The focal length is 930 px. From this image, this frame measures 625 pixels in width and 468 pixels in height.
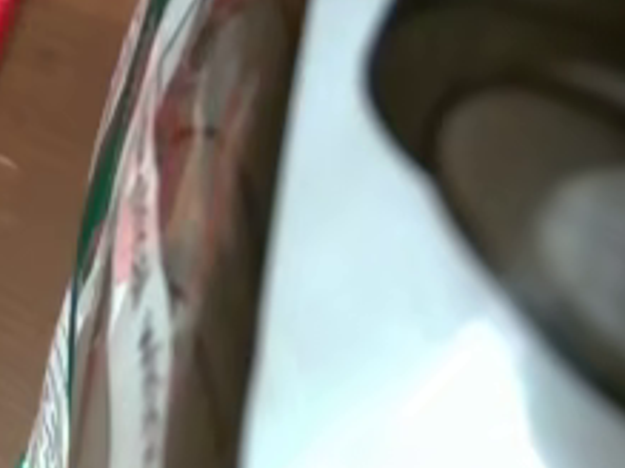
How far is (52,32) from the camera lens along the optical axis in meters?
0.279

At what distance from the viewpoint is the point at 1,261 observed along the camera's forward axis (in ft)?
0.890

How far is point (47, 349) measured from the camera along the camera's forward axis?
261 millimetres

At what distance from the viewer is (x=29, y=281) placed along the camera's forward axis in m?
0.268

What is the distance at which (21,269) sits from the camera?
269 millimetres

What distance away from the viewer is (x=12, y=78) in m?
0.281

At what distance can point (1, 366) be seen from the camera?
265 millimetres

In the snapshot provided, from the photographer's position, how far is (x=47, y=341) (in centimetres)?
26.2

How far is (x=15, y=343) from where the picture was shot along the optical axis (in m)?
0.265
